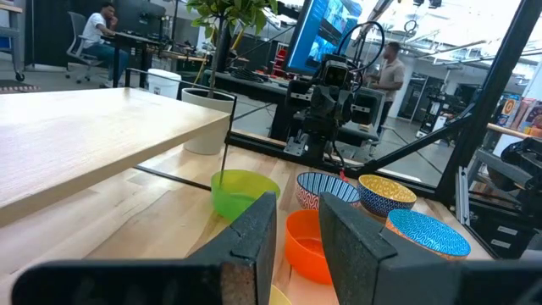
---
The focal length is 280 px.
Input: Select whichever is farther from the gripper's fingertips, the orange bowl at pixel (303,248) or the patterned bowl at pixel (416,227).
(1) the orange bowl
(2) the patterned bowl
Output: (2) the patterned bowl
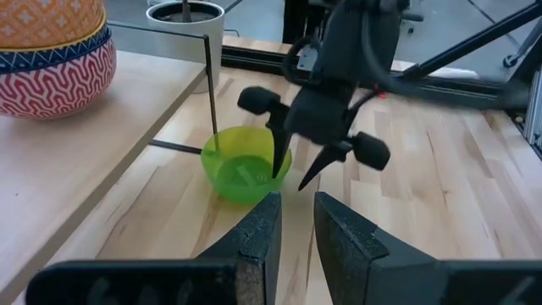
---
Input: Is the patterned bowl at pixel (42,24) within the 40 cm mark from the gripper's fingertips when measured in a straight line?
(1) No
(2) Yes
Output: (2) Yes
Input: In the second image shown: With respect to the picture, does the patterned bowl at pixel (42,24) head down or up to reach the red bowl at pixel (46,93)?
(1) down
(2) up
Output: (1) down
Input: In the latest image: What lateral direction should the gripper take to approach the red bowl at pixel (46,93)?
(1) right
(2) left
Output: (2) left
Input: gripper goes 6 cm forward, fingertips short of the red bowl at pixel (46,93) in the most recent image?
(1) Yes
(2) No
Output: (1) Yes
